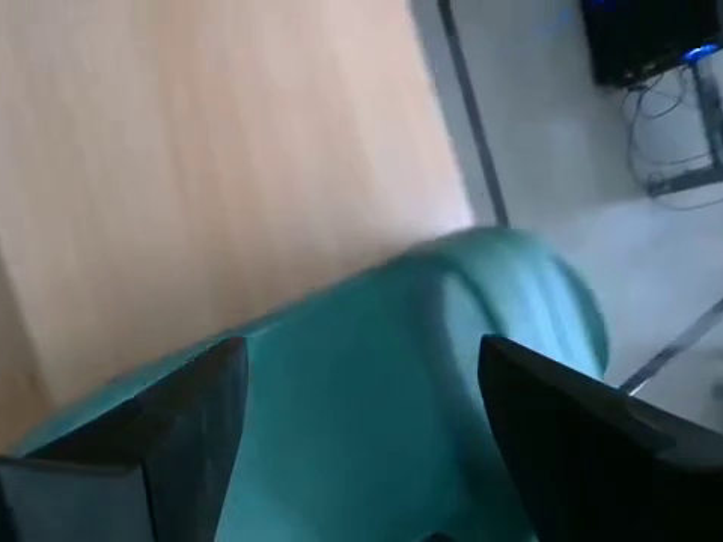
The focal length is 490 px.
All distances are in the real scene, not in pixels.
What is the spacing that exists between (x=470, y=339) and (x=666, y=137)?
3226 millimetres

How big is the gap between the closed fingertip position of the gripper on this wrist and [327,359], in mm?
42

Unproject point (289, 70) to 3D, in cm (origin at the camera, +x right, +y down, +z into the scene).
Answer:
(-2.9, -8.0, 19.2)

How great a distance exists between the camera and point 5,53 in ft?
0.427

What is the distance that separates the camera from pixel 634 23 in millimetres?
2382

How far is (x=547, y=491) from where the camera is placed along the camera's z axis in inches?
3.29

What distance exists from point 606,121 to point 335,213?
275.4 cm

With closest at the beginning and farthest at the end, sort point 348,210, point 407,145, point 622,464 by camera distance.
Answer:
point 622,464, point 348,210, point 407,145

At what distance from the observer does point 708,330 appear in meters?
3.070

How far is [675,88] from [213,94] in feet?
10.926

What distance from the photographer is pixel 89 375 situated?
13.5 cm

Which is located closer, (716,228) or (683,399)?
(683,399)

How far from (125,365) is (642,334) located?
2.781 m

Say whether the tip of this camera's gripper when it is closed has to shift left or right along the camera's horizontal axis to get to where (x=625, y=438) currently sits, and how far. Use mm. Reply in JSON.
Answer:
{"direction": "right", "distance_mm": 32}

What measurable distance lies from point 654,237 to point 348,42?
116.50 inches

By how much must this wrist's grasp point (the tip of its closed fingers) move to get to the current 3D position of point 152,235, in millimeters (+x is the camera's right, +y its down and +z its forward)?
(-69, -30, 42)

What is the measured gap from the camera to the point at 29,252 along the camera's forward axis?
12.9 cm

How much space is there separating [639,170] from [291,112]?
2.935 metres

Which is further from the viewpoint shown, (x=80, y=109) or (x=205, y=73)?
(x=205, y=73)

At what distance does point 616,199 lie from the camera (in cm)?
250.8

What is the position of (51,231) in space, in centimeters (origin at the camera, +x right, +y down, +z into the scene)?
(-8.8, -1.1, 13.3)

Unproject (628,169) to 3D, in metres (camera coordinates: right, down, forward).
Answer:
(1.381, -0.529, 2.646)

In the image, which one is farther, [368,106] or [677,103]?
[677,103]

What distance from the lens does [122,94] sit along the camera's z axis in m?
0.150

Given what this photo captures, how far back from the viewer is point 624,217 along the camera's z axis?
100.12 inches

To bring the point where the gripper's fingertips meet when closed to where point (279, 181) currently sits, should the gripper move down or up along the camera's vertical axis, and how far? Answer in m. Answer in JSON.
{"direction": "up", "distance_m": 0.052}

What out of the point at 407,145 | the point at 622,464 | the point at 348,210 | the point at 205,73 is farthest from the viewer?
the point at 407,145
